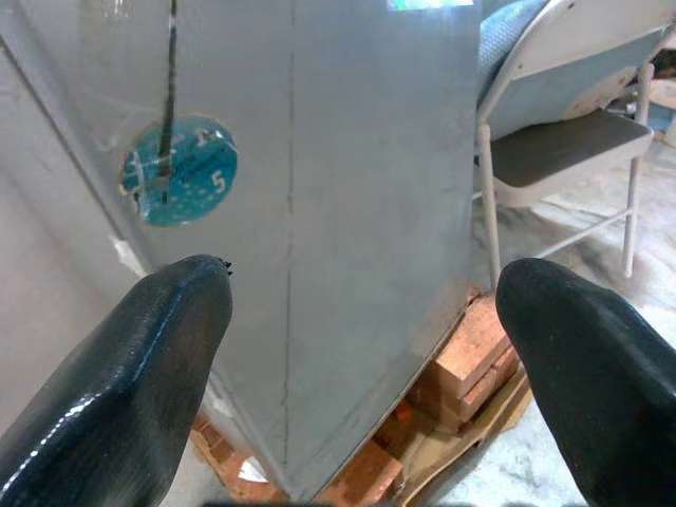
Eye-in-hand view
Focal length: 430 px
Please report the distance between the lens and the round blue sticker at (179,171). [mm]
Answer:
268mm
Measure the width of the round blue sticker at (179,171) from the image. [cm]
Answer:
7.6cm
